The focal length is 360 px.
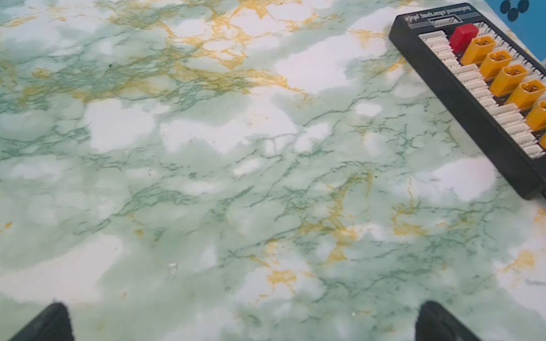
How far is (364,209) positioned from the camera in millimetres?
199

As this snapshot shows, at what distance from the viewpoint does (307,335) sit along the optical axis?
0.17 metres

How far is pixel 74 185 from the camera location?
190mm

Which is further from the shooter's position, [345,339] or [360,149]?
[360,149]

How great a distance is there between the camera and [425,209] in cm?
20.3

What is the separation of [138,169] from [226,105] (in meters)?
0.07

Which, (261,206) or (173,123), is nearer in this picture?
(261,206)

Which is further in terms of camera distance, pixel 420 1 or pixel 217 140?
pixel 420 1

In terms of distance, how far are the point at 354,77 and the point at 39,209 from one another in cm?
21.2

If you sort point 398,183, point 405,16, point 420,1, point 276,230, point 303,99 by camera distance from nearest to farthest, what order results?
point 276,230, point 398,183, point 303,99, point 405,16, point 420,1

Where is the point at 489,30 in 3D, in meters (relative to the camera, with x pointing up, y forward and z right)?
(0.097, 0.263, 0.156)

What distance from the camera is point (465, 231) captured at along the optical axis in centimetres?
19.8

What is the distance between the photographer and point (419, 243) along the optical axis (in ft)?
0.63

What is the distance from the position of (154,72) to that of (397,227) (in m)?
0.18

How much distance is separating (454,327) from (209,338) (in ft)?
0.34

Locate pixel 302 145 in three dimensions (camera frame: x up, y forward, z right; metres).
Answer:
(0.016, 0.218, 0.018)

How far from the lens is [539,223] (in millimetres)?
205

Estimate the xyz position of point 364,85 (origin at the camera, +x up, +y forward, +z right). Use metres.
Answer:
(0.057, 0.250, 0.063)

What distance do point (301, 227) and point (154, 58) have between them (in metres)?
0.16

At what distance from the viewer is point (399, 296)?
0.18m

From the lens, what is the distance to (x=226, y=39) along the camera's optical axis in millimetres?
265

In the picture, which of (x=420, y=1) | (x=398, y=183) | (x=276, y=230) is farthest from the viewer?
(x=420, y=1)

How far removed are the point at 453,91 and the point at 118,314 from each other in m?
0.23
